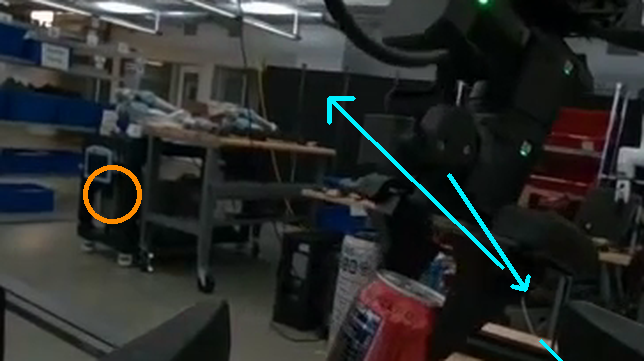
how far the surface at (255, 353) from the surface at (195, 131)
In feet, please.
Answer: 5.2ft
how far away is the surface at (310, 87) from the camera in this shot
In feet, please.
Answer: 16.0ft
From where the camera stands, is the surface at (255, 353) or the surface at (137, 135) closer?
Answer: The surface at (255, 353)
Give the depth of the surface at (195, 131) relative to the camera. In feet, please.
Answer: 12.3ft
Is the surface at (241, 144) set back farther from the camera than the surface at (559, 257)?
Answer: Yes
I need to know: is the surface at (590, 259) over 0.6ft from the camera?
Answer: Yes
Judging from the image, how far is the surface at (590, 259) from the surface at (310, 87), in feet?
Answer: 15.3ft
